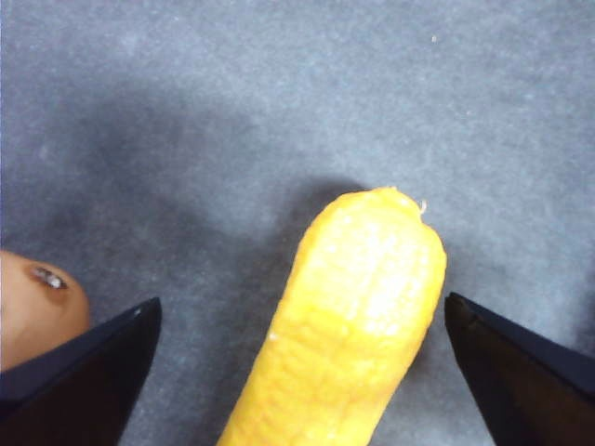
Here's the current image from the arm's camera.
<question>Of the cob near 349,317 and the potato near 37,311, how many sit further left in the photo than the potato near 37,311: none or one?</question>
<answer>none</answer>
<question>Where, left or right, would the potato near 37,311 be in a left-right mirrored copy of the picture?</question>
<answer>right</answer>
